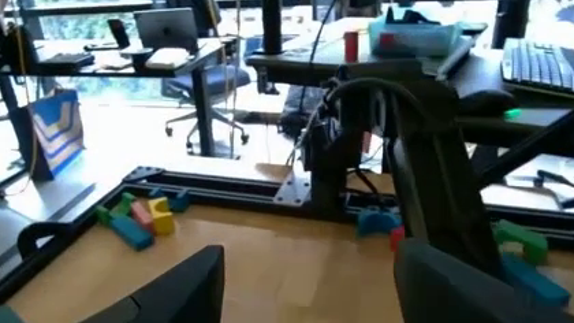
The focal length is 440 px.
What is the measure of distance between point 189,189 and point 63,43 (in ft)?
7.189

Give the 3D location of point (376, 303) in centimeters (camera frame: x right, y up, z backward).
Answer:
(10.7, -17.1, -53.3)

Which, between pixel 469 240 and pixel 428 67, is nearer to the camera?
pixel 469 240

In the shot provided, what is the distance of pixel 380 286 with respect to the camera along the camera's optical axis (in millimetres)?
559

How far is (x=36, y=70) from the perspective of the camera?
7.081ft

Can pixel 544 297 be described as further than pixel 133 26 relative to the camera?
No

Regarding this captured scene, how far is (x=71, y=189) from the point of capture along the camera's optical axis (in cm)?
269.4

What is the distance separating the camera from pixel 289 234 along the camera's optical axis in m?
0.666

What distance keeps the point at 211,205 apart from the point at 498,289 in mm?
692

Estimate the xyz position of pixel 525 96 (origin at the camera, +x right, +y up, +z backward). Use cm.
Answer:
(48.9, 13.3, -95.1)

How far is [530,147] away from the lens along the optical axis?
58.4cm

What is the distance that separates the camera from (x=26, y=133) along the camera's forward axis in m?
2.757

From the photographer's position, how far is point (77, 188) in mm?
2710

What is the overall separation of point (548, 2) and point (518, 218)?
9.716 ft

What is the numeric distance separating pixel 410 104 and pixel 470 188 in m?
0.068

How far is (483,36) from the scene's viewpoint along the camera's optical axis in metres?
1.325

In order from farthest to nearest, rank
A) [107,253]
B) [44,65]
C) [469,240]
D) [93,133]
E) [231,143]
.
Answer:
1. [93,133]
2. [231,143]
3. [44,65]
4. [107,253]
5. [469,240]

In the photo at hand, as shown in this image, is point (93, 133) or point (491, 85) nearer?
point (491, 85)

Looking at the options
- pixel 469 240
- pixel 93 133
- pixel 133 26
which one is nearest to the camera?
pixel 469 240

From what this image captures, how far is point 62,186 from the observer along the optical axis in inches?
107.72

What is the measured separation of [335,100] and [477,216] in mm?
151

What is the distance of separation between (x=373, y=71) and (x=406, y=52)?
722mm

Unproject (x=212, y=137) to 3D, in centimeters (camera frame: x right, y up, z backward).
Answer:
(-46.7, 14.7, -274.0)
